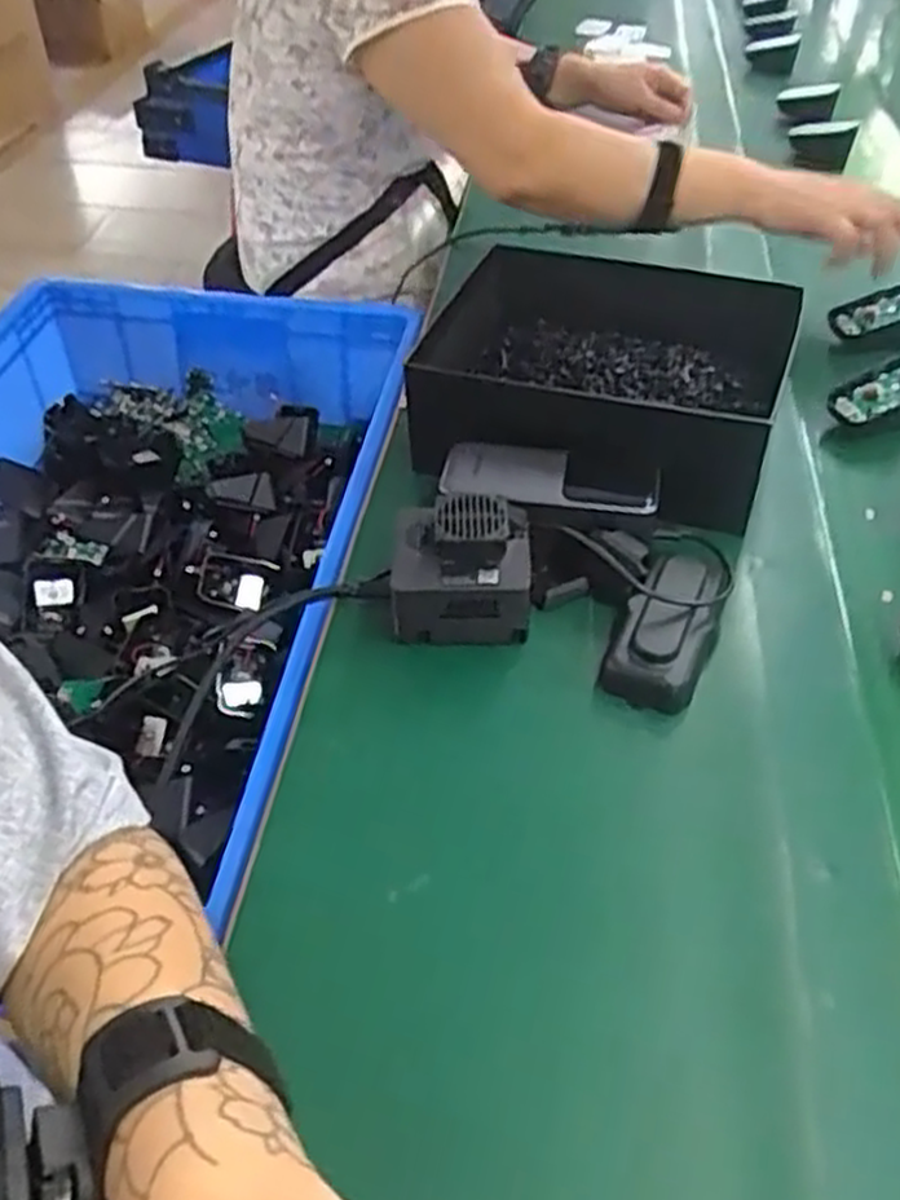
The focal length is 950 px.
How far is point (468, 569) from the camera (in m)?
0.517
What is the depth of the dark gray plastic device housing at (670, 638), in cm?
53.1
